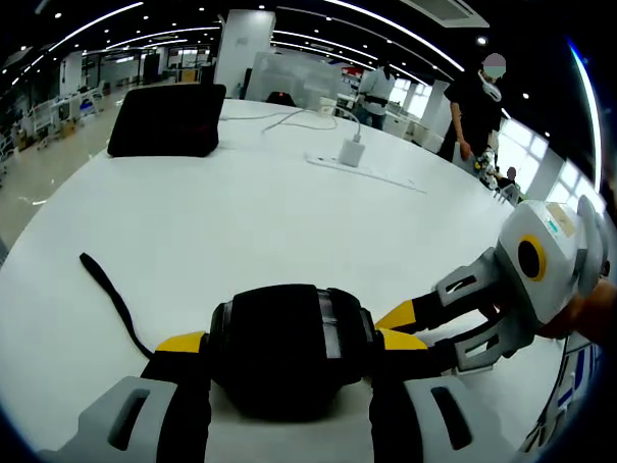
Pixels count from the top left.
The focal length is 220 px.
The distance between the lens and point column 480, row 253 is 34.6 cm.
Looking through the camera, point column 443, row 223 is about 37.7 cm away.
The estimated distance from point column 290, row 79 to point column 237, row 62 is 426.2 cm.
